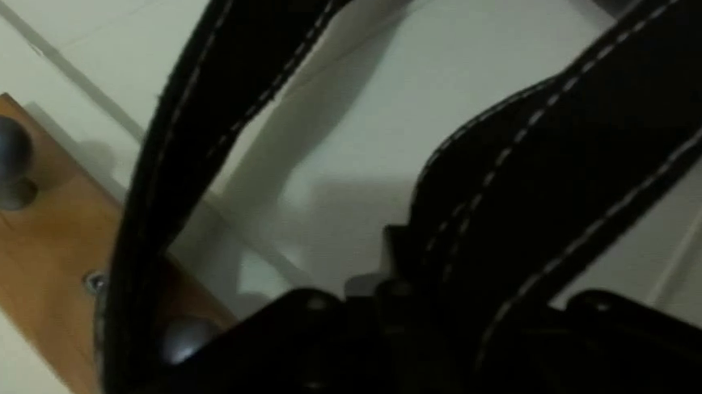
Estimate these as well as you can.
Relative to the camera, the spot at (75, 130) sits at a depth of 20.9 cm.
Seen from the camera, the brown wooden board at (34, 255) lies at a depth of 16.4 cm.
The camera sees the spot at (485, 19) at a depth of 31.1 cm.
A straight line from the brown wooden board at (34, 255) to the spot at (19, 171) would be 2.5 cm long.
